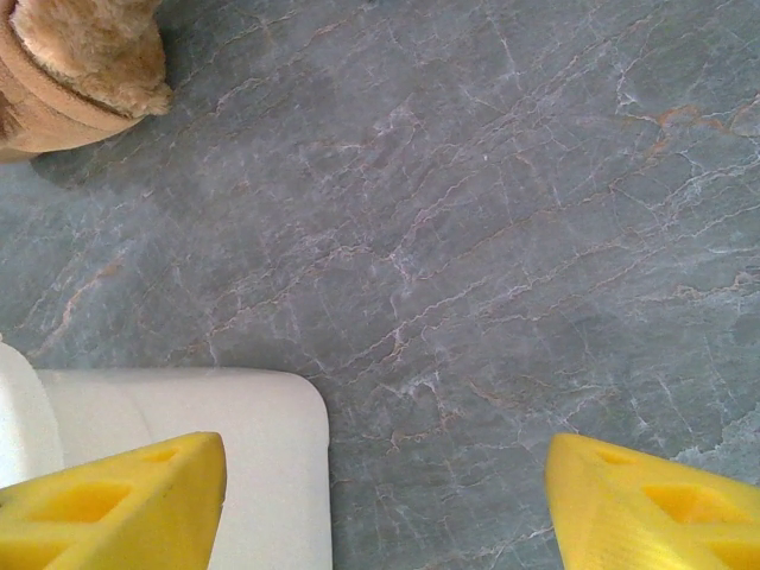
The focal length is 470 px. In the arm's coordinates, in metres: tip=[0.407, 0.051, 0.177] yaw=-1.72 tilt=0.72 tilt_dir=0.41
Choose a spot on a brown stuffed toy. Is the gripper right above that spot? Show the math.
Brown stuffed toy: at (83, 70)
Where the gripper would land: (516, 388)
Gap right in the image ≈ -0.248 m
Gap up in the image ≈ 0.197 m
Image right, in the arm's axes = (cos(yaw), sin(yaw)) = (cos(-1.72), sin(-1.72)) = (-0.149, -0.989)
Image up, in the arm's axes = (-sin(yaw), cos(yaw)) = (0.989, -0.149)
Move = gap right × image right + gap up × image up = -0.248 × (-0.149, -0.989) + 0.197 × (0.989, -0.149) = (0.232, 0.216) m
New position = tip + move = (0.407, 0.051) + (0.232, 0.216) = (0.639, 0.267) m
Distance to move = √(0.232² + 0.216²) = 0.317 m
Lined up (within 0.02 m)? 0.317 ≥ 0.02, so no
